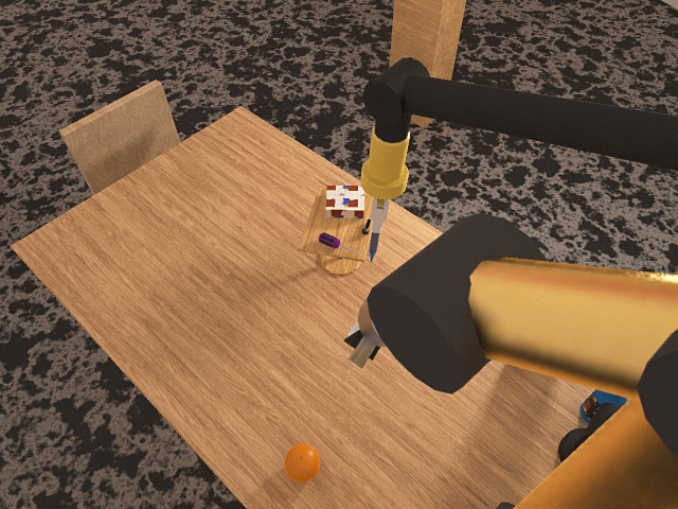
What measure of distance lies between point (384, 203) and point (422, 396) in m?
0.436

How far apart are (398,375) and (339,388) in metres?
0.126

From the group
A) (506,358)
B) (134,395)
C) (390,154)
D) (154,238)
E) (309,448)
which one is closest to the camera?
(506,358)

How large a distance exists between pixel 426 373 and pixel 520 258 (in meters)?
0.125

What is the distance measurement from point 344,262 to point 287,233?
0.567ft

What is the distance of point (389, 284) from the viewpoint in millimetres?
414

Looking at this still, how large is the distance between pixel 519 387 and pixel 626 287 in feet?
2.631

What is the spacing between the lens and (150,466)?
1663mm

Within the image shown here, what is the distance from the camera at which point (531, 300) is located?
360mm

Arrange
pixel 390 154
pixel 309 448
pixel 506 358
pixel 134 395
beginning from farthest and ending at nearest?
pixel 134 395 → pixel 309 448 → pixel 390 154 → pixel 506 358

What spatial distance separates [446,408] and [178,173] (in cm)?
94.1

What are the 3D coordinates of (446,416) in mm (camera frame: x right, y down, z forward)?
(211, 318, 1026)

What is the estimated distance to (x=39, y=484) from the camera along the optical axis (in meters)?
1.632

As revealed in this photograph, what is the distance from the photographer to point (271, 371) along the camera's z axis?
108.6cm

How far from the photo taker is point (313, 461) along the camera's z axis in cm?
92.3

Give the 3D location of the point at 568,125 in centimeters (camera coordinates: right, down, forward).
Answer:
(24.4, -13.7, 55.5)

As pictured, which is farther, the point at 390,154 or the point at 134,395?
the point at 134,395

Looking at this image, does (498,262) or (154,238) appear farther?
(154,238)

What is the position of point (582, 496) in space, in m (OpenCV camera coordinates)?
(0.210, 0.209, 0.450)

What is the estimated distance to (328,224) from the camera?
114.9 cm

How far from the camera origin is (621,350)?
311 millimetres

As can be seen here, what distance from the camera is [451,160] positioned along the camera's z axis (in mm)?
2519
